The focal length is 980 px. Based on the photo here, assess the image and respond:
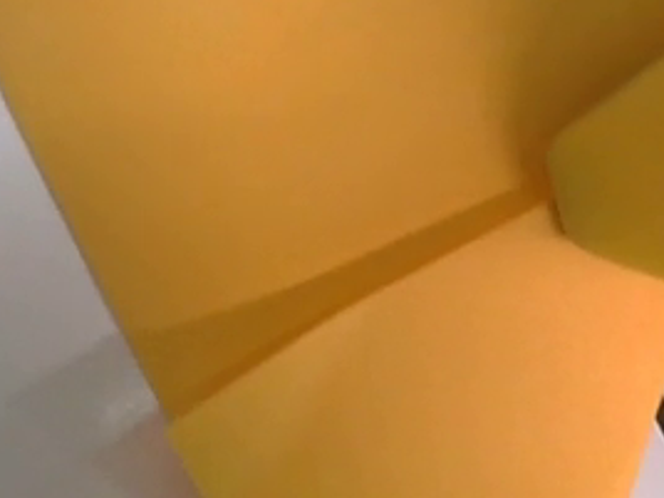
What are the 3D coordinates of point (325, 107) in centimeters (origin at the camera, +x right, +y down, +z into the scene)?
(0.0, -2.2, 15.1)

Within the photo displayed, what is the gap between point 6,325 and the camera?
0.443 ft

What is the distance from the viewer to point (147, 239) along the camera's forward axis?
14.3 cm

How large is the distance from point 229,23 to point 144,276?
0.130ft

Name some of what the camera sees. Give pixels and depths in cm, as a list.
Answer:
- paper (305, 28): 15.2 cm

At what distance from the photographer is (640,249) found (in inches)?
4.65

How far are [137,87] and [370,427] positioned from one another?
2.30 inches

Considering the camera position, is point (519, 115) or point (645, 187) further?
point (519, 115)

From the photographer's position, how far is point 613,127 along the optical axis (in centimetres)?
11.6

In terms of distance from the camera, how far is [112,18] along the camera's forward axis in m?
0.15

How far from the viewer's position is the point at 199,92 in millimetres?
148

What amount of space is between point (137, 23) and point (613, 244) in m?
0.07

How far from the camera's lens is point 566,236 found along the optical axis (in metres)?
0.14

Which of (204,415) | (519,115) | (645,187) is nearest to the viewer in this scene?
(645,187)

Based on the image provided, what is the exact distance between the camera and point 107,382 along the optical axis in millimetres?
138

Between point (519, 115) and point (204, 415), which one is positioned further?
point (519, 115)

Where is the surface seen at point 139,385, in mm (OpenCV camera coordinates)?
(-26, 19, 139)

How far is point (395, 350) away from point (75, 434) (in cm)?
4.4
